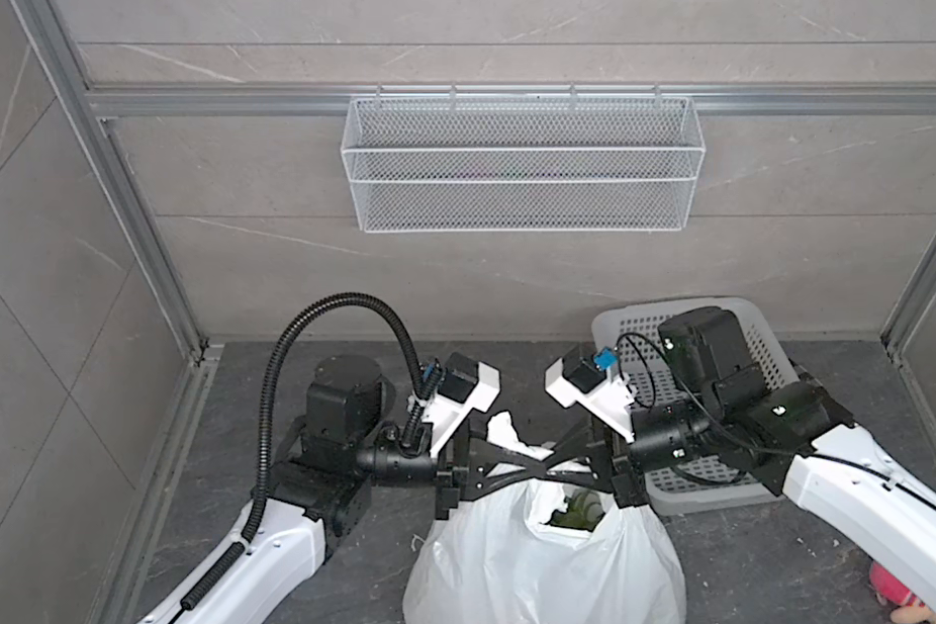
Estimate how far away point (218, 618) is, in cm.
48.5
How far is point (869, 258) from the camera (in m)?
1.15
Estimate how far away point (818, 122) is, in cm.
98.1
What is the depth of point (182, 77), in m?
0.93
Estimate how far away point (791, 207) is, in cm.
108.4
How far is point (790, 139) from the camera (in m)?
1.00
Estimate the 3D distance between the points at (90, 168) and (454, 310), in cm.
54.5
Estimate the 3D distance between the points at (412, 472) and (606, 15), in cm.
59.3
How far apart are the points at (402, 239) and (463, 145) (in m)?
0.18
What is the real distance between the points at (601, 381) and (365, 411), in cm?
20.4
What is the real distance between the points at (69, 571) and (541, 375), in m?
0.72
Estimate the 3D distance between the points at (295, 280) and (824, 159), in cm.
80.3
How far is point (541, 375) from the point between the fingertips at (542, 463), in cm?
9.9
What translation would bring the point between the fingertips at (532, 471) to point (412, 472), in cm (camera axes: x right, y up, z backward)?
-10.9, 0.3, 4.4
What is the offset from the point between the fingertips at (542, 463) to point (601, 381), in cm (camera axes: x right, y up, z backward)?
4.7, 7.6, 7.6
